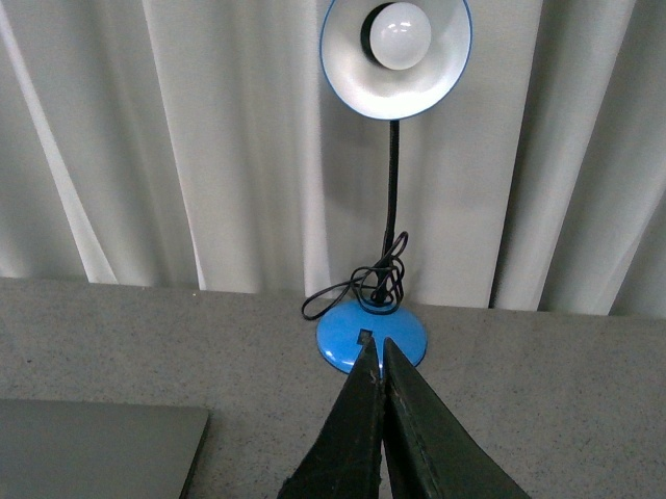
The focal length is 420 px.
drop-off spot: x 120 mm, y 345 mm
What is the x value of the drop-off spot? 120 mm
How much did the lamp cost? The photo doesn't show what the lamp cost.
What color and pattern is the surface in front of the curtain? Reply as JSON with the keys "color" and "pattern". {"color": "grey", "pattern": "speckled"}
which one closer to camera, the point at x=100, y=452 or the spot at x=495, y=362? The point at x=100, y=452
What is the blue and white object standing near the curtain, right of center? A desk lamp
